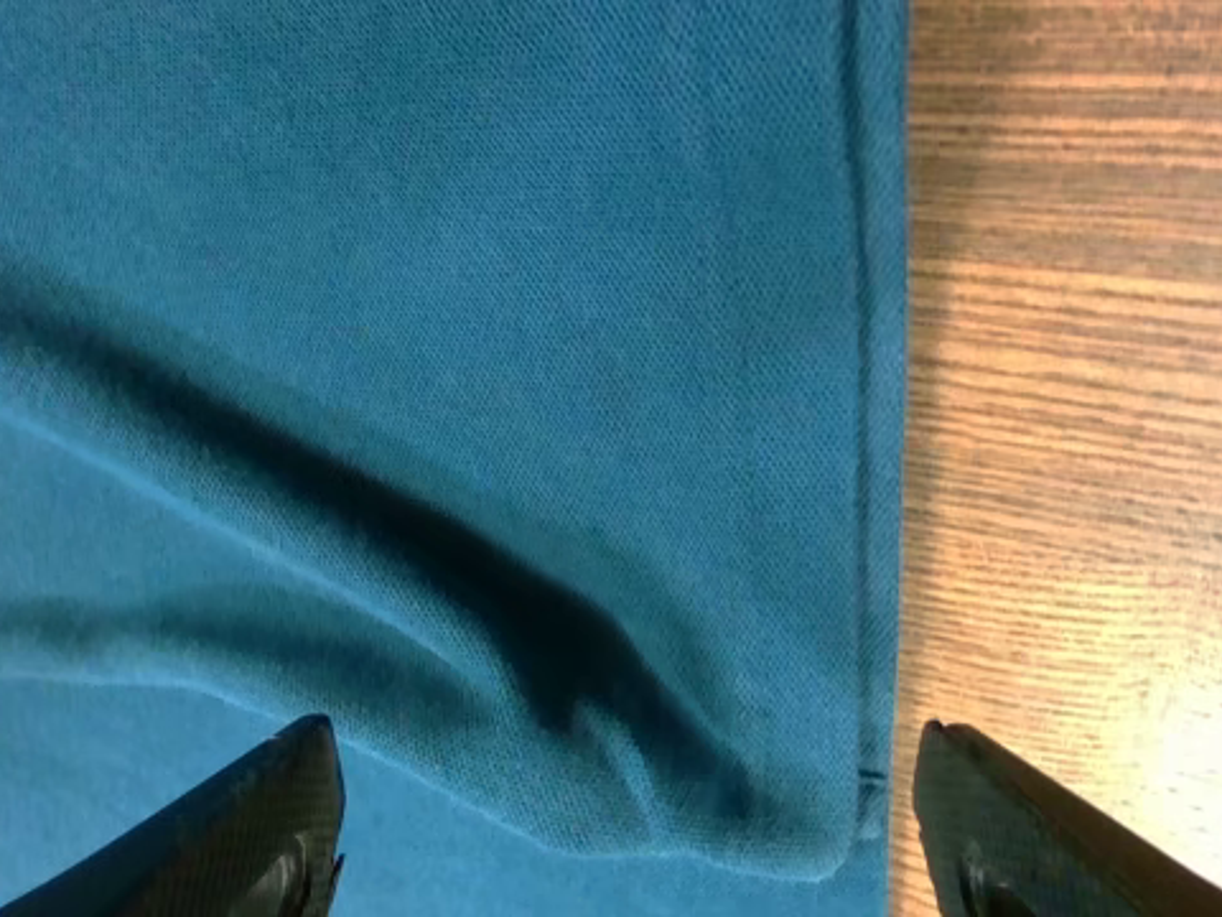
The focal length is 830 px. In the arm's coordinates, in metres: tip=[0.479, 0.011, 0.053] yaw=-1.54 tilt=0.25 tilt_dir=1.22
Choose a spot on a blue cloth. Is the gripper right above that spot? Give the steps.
Blue cloth: at (375, 301)
Where the gripper would land: (716, 559)
Gap right in the picture: about -0.061 m
Gap up in the picture: about 0.042 m
Picture right, in the arm's axes = (cos(yaw), sin(yaw)) = (cos(-1.54), sin(-1.54)) = (0.031, -1.000)
Picture up, in the arm's axes = (-sin(yaw), cos(yaw)) = (1.000, 0.031)
Move = gap right * picture right + gap up * picture up = -0.061 * (0.031, -1.000) + 0.042 * (1.000, 0.031) = (0.040, 0.062) m
Goal = tip + move = (0.479, 0.011) + (0.040, 0.062) = (0.519, 0.073) m
Distance to move = sqrt(0.040^2 + 0.062^2) = 0.074 m
Lined up (within 0.02 m)? 0.074 >= 0.02, so no
